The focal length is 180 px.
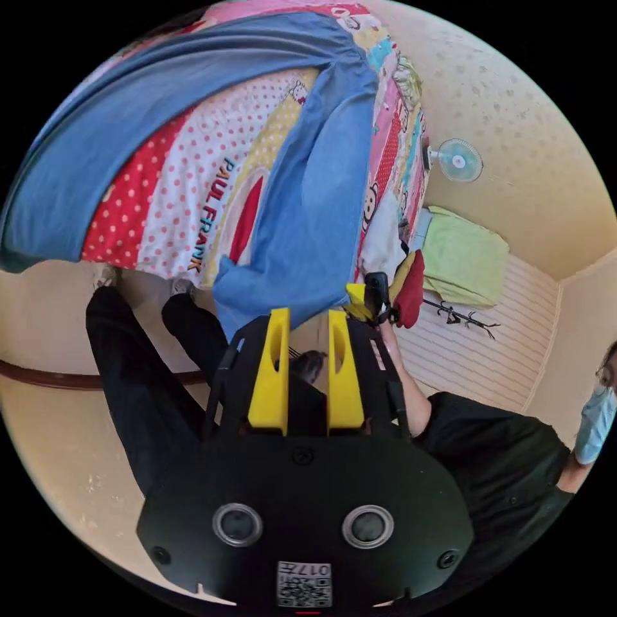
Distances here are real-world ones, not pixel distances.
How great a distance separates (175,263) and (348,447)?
0.880 feet

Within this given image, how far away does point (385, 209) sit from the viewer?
518 mm

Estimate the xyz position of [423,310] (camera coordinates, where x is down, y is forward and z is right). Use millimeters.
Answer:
(-41, 1840, 1253)

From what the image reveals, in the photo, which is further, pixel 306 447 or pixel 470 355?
pixel 470 355

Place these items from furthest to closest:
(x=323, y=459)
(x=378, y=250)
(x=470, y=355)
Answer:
(x=470, y=355) → (x=378, y=250) → (x=323, y=459)

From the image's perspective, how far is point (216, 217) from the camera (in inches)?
7.92

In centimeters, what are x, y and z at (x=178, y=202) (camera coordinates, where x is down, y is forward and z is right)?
(-13.2, 15.3, -16.0)

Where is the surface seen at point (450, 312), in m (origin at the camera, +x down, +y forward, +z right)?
(-0.025, 1.657, 1.519)

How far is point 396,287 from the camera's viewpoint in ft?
2.169

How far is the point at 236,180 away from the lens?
0.639 ft

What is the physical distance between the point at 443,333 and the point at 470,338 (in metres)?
0.327

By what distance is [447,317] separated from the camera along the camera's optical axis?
5.555 feet

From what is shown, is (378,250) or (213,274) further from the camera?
(378,250)

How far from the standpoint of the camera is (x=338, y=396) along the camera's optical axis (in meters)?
0.069

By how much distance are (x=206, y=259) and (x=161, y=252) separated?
6.5cm

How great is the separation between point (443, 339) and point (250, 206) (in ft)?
7.213

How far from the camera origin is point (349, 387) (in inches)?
2.87

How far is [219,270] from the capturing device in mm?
234

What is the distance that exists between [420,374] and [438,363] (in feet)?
0.810

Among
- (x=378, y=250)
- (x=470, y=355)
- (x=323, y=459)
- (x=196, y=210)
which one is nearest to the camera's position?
(x=323, y=459)

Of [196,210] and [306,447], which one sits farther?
[196,210]

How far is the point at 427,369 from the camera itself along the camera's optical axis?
1.795 m

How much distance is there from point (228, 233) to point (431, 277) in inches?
78.70
